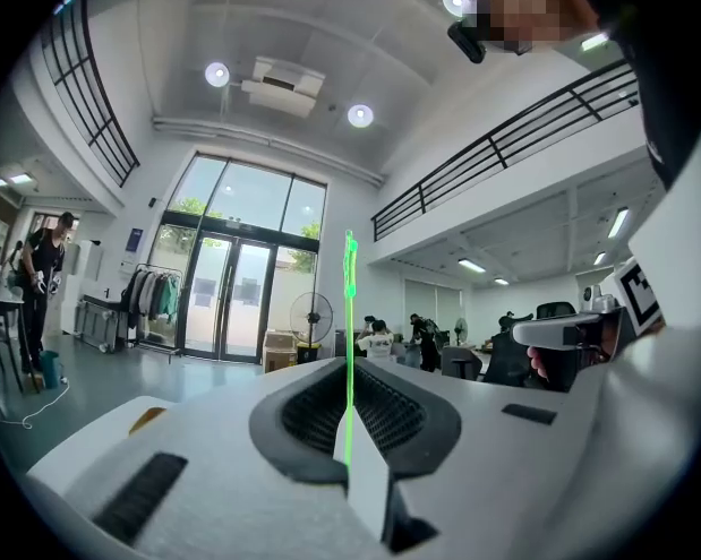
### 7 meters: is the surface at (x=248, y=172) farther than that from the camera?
no

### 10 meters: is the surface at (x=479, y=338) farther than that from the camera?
no

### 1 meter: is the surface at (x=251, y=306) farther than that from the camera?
yes

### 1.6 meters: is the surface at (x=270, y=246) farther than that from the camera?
yes

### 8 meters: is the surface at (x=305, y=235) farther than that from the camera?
no

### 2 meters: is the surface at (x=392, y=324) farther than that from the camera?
yes

